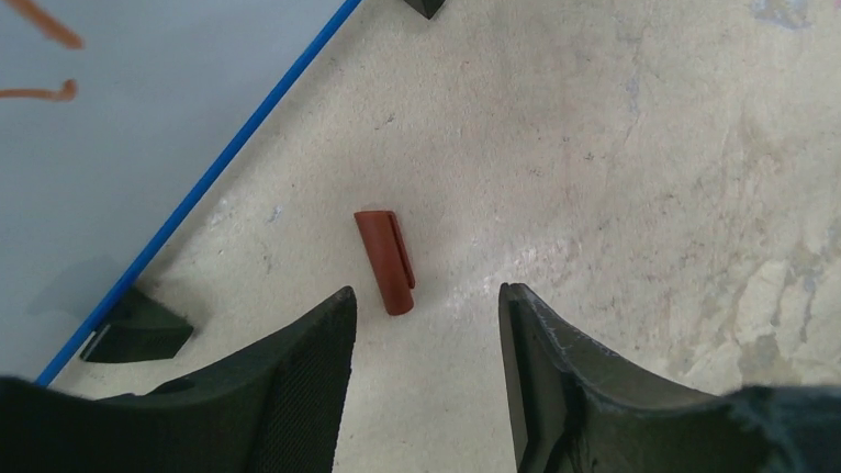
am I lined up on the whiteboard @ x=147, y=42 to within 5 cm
no
